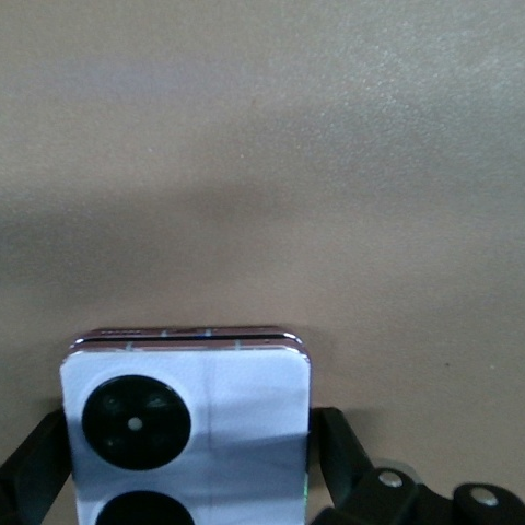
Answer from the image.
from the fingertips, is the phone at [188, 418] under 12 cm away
Yes
